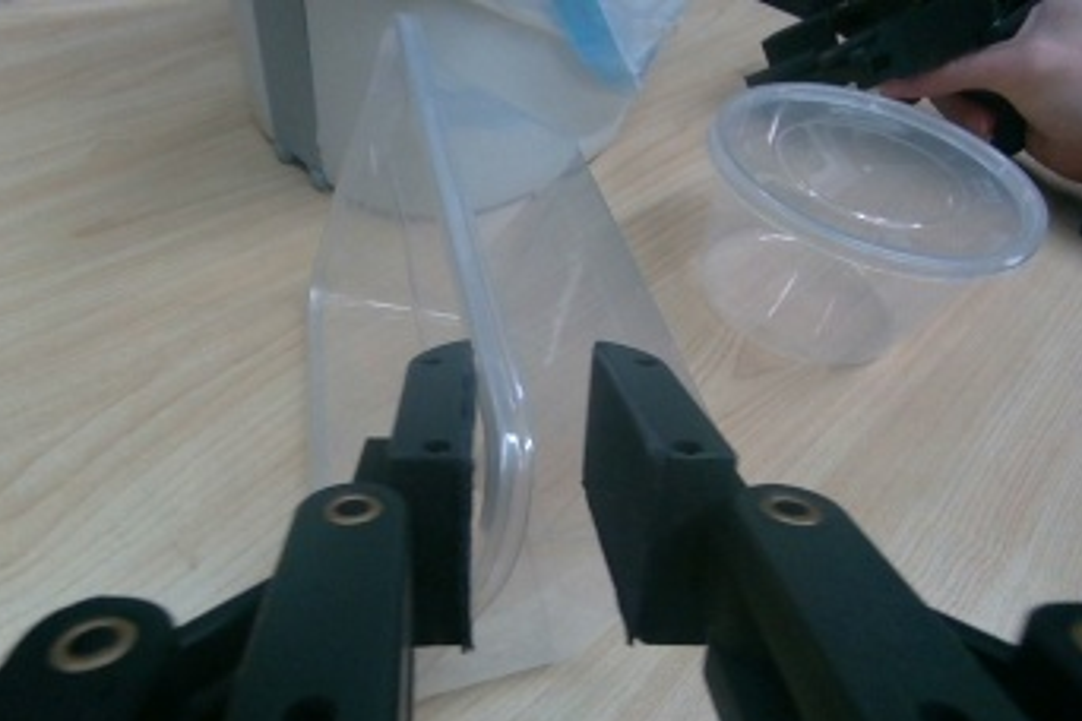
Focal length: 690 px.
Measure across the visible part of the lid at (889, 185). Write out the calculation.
Physical size: about 11.7 cm
Edges: (712, 126), (1042, 236)
Size in the image = sqrt((1042 - 712)^2 + (236 - 126)^2) = 348 px
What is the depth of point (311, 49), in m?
0.27
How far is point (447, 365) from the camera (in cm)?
10.0
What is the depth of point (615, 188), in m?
0.35
